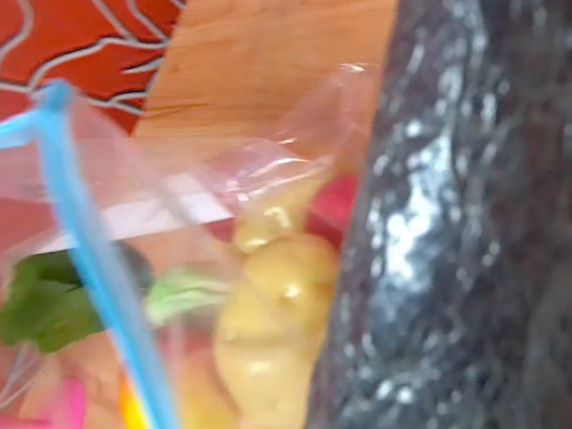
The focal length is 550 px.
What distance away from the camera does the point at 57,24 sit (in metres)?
0.662

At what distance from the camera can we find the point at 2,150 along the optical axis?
0.180 meters

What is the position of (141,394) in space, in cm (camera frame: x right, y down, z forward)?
(-3.6, 4.4, 16.9)

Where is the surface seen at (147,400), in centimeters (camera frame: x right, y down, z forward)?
(-3.4, 4.6, 16.9)

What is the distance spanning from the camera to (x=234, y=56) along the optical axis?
1.888 feet

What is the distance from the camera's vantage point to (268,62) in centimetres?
53.1

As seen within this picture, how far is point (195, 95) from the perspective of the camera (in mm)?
603

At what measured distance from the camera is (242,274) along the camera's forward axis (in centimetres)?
30.9

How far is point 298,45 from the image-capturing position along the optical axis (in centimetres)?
50.5

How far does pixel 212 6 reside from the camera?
25.27 inches

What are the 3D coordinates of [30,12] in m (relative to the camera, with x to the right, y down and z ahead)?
(-0.256, -0.203, 0.647)

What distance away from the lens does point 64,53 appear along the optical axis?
673mm
